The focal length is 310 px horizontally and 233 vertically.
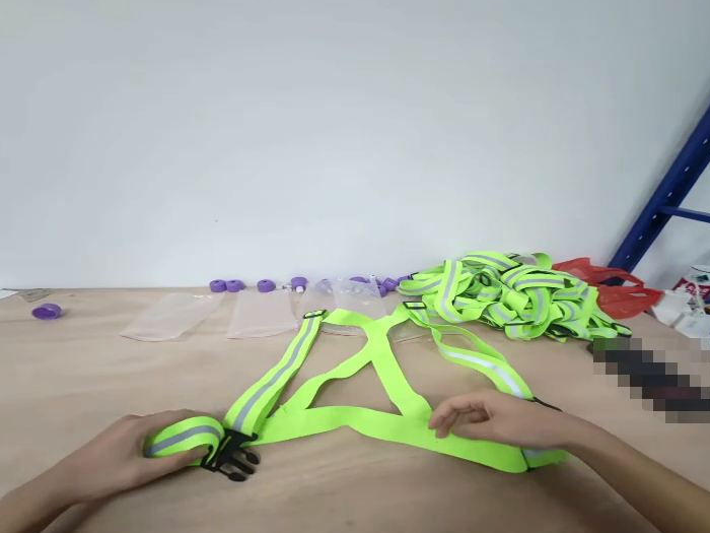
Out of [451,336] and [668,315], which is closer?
[451,336]

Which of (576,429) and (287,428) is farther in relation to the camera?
(287,428)

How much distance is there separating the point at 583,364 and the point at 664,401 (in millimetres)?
110

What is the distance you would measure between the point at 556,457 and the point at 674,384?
278 mm

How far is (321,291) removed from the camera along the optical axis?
2.364ft

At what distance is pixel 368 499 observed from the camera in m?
0.278

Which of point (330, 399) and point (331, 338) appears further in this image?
point (331, 338)

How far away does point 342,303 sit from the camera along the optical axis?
1.925ft

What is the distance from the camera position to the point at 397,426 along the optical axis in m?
0.347

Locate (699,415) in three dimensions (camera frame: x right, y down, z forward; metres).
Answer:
(0.463, 0.266, 0.396)

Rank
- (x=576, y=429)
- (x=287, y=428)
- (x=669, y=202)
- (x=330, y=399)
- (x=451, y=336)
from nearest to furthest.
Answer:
(x=576, y=429)
(x=287, y=428)
(x=330, y=399)
(x=451, y=336)
(x=669, y=202)

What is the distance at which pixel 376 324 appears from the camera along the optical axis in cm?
52.8

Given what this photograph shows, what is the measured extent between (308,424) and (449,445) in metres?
0.167

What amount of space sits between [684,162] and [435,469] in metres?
0.827

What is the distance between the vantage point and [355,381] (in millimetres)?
442

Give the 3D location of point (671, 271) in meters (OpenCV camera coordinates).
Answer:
(0.811, 0.020, 0.810)

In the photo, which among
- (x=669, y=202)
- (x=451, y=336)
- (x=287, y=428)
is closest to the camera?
(x=287, y=428)

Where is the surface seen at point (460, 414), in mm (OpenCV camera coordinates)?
(123, 230, 344)

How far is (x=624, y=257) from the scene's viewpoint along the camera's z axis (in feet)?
2.446

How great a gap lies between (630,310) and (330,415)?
2.228ft

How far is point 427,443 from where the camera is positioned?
0.331 m

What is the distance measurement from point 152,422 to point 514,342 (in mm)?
551

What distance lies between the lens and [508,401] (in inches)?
12.05
